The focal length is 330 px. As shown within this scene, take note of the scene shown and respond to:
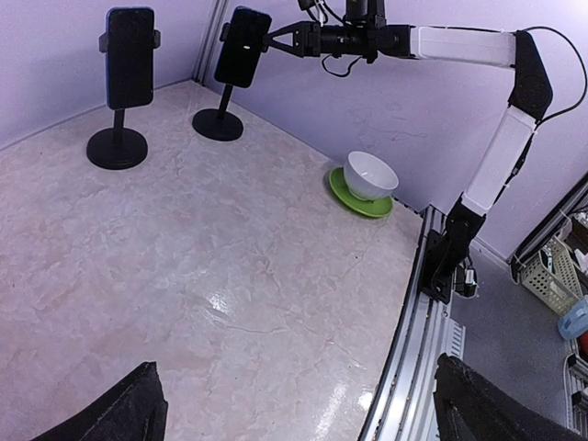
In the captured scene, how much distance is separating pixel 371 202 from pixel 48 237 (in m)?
0.574

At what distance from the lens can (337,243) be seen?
54.6cm

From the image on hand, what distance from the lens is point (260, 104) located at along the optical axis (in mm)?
842

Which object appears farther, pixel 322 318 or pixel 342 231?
pixel 342 231

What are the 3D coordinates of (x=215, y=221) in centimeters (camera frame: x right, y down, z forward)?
(-12.0, 0.1, 48.0)

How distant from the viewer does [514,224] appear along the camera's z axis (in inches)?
27.15

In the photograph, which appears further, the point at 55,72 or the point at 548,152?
the point at 548,152

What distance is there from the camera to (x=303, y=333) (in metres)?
0.399

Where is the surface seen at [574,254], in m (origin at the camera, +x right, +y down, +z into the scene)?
(1.144, 0.139, 0.975)

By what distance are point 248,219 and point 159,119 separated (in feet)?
1.031

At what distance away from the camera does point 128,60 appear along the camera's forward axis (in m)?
0.365

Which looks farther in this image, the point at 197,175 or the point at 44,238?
the point at 197,175

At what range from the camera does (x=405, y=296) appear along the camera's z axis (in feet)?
1.719

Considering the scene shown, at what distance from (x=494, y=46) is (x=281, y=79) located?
21.01 inches

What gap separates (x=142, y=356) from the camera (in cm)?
30.1

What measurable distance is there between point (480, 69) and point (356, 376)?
64.5 cm

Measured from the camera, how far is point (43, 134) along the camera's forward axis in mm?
459
